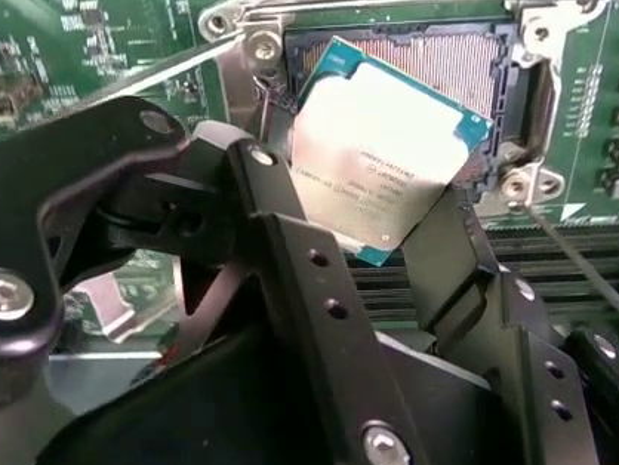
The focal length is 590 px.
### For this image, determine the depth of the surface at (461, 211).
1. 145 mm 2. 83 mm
1

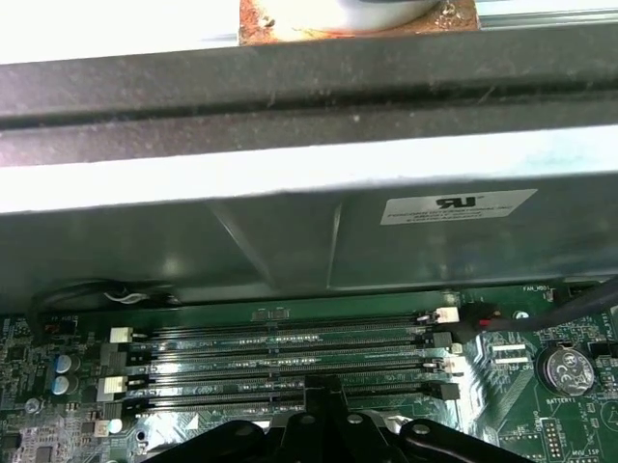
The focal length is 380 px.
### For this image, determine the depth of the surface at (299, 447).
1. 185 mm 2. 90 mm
2

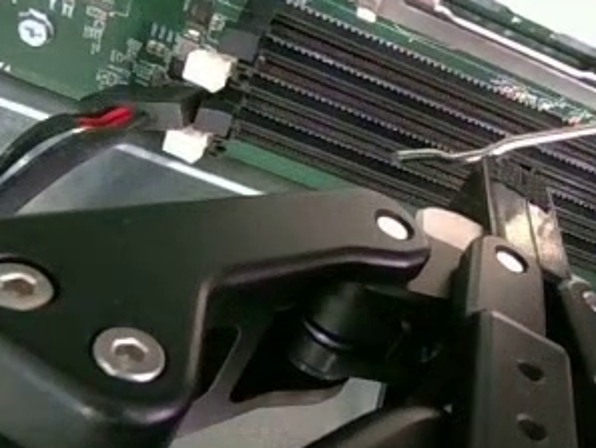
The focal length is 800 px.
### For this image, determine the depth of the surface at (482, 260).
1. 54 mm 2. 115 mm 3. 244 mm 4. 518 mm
2

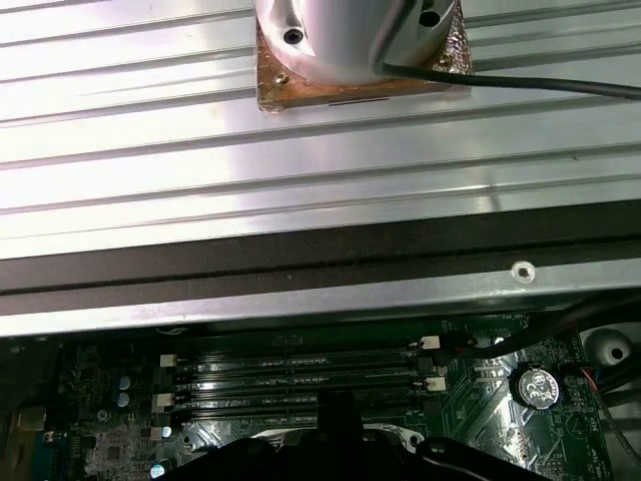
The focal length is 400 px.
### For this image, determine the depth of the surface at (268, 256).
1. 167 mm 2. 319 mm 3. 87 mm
3

